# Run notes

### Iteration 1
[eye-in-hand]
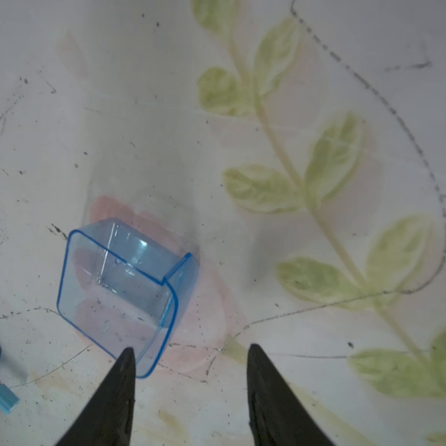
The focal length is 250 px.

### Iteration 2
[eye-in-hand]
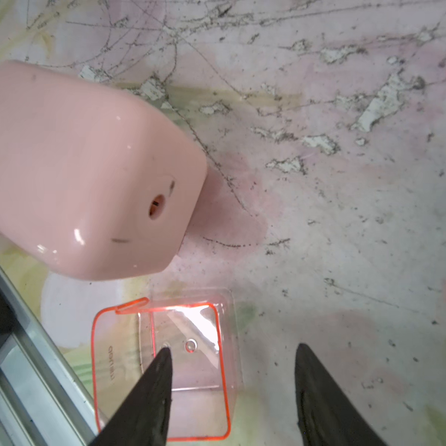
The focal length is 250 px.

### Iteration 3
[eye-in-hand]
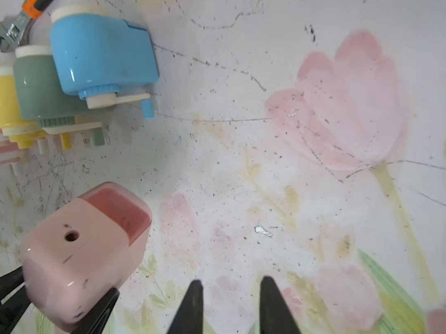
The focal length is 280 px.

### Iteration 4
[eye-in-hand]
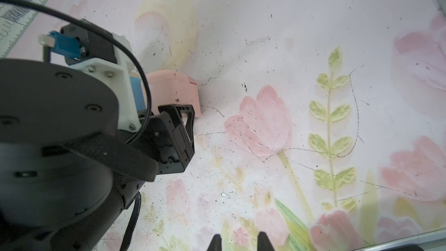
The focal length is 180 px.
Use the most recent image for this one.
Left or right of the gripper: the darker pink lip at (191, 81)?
left
